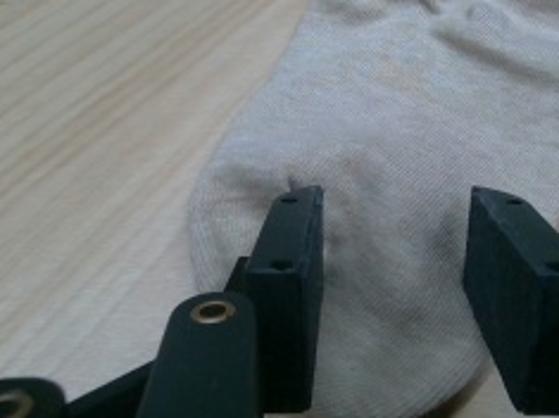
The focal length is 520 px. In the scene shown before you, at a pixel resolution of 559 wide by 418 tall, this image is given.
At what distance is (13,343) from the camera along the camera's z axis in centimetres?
11.7

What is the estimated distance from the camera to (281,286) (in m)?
0.068

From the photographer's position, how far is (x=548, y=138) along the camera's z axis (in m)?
0.107

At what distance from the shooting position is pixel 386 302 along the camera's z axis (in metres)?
0.094

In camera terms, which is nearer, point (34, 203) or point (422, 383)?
point (422, 383)

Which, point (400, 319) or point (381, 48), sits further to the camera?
point (381, 48)

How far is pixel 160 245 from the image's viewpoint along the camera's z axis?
0.398ft

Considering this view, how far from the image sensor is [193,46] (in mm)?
149

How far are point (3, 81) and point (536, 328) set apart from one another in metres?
0.149

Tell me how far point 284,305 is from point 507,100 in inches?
3.15

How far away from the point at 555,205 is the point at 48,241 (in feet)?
0.370

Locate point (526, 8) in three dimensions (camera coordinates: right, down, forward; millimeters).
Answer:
(67, -54, 131)

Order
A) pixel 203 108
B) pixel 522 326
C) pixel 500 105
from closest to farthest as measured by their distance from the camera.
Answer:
1. pixel 522 326
2. pixel 500 105
3. pixel 203 108

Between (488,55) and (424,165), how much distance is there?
0.131ft

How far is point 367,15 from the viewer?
13.8cm

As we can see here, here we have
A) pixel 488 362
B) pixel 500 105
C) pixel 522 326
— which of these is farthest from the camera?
pixel 500 105

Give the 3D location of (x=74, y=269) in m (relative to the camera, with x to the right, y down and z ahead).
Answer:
(-0.045, 0.014, 0.123)

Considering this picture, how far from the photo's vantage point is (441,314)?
9.1 centimetres

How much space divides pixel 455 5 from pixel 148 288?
107mm

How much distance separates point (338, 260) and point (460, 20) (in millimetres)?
75

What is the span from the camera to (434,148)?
107 millimetres

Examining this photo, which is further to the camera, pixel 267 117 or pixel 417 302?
pixel 267 117

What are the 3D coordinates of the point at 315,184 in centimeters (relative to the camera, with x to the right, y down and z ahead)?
(0.8, -0.5, 10.7)
